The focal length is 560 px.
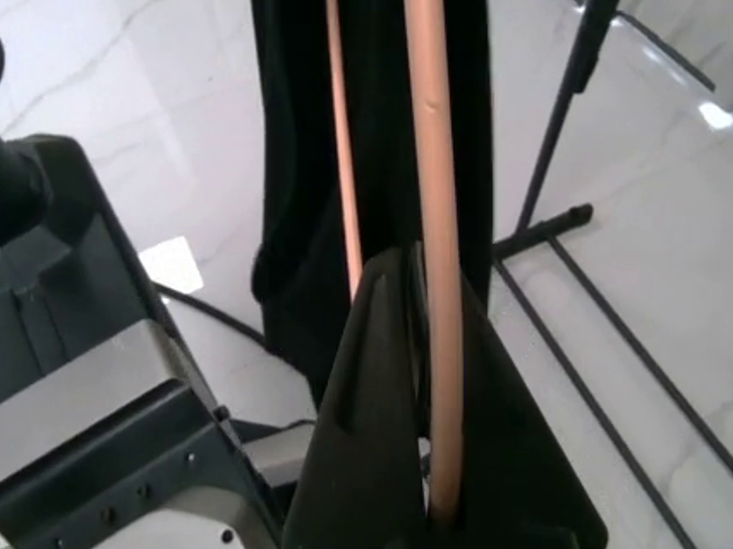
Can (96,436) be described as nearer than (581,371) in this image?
Yes

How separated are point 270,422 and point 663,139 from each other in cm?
118.4

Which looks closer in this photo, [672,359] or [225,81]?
[672,359]

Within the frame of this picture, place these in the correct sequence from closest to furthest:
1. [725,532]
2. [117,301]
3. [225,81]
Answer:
[117,301], [725,532], [225,81]

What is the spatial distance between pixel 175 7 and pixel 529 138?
116.0cm

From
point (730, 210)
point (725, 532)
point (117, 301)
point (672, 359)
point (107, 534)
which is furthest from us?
point (730, 210)

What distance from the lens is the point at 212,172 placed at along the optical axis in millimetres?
1396

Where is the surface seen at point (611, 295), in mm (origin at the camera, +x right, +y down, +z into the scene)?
(533, 46, 1208)

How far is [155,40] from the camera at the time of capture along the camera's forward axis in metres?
1.656

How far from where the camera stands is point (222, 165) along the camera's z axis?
4.607ft

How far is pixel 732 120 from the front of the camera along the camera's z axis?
1.425 m

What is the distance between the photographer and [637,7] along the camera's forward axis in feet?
5.232

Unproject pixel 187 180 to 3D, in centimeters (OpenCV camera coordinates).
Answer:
(-44.5, -23.4, 138.6)

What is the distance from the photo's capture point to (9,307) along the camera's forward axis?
0.394 m

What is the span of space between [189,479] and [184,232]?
3.377 feet

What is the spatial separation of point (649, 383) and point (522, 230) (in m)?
0.404

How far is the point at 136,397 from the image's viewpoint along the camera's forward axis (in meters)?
0.355

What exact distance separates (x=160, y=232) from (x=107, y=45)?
741 millimetres

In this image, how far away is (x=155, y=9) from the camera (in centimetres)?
172.5

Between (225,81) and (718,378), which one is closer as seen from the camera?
(718,378)

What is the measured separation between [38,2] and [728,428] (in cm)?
224.0

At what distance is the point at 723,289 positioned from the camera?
1206mm

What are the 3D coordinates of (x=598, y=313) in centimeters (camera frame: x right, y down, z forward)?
(49.6, 8.2, 118.9)
